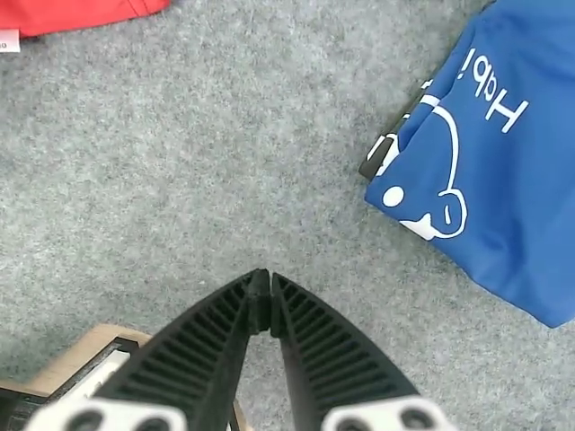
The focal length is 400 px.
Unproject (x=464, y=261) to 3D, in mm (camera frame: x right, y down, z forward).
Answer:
(99, 27, 239)

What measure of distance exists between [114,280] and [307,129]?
0.15 meters

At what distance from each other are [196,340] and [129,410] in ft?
0.08

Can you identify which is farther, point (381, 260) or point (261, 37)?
point (381, 260)

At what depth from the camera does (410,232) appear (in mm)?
260

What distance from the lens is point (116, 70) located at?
22.0cm

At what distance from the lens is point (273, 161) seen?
0.788 feet

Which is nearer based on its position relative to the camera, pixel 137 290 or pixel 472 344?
pixel 137 290

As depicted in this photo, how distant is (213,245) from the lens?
0.24m

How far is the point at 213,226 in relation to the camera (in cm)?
24.3

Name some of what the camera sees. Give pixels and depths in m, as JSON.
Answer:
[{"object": "blue shirt", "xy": [503, 171], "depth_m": 0.228}]

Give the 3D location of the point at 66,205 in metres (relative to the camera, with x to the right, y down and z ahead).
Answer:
(-0.130, -0.006, 0.230)

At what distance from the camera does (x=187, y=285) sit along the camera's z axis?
9.75 inches

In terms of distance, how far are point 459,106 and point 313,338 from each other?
165 millimetres

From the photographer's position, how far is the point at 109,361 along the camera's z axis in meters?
0.24

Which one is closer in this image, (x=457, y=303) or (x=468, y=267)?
(x=468, y=267)

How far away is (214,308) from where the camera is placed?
0.364 ft
